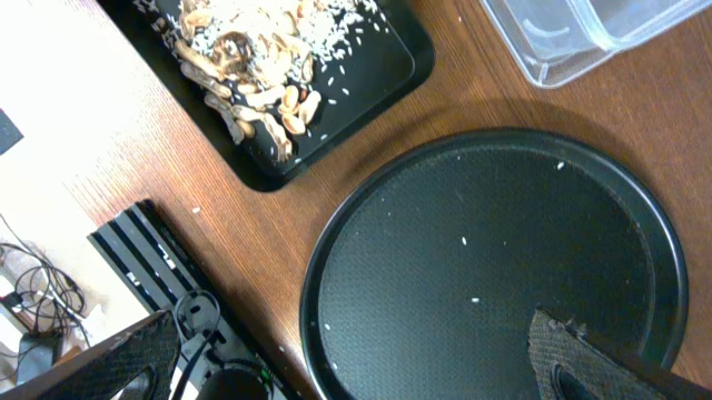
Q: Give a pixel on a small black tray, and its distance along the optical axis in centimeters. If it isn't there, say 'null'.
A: 388,67, 31.9 centimetres
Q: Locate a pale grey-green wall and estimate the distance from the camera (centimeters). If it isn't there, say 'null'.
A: null
